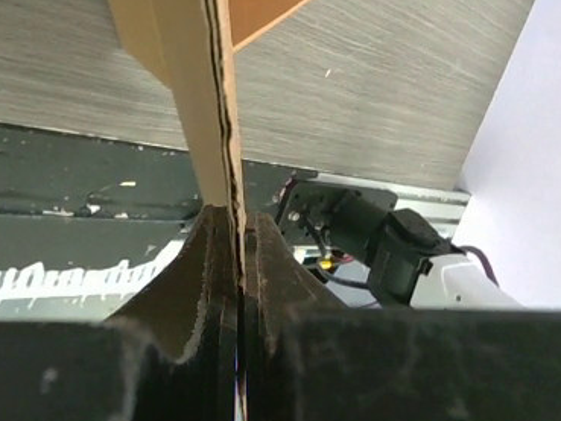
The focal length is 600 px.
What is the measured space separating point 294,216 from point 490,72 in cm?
36.1

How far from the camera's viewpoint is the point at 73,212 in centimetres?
42.9

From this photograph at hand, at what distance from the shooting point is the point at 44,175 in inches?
15.74

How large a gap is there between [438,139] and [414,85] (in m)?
0.11

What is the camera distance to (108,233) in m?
0.46

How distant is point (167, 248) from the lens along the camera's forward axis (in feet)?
1.67

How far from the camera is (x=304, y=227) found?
2.051 feet

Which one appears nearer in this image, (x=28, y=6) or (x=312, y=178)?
(x=28, y=6)

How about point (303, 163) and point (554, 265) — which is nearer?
point (303, 163)

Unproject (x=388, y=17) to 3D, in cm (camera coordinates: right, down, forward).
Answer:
(10.7, -19.1, 58.2)

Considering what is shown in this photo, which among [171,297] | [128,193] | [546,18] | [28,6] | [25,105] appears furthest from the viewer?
[546,18]

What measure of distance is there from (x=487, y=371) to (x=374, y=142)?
2.097 feet

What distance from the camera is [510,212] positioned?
857mm

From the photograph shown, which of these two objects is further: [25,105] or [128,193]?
[128,193]

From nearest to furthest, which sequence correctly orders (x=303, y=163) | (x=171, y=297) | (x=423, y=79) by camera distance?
(x=171, y=297)
(x=303, y=163)
(x=423, y=79)

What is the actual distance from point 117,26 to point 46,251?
0.554 ft

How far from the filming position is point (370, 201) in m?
0.65

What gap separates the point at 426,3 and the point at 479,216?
378mm

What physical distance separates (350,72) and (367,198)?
0.482 ft

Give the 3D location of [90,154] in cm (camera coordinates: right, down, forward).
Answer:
(-13.6, -4.0, 41.8)

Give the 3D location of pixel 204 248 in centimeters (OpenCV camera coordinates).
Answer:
(-1.5, 0.7, 11.6)

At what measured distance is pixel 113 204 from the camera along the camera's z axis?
0.45 m

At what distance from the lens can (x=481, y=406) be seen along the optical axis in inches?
1.30
